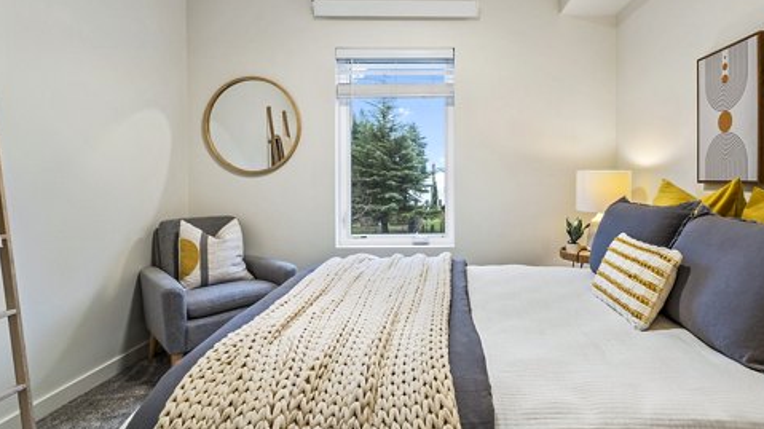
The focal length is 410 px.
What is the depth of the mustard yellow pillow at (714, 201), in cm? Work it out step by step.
Edges: (653, 199), (745, 199)
Real span ≈ 39.2 cm
Span in pixels = 745 − 653 = 92 px
Distance = focal length × real span ÷ span in pixels = 410 × 39.2 ÷ 92 = 174.7 cm
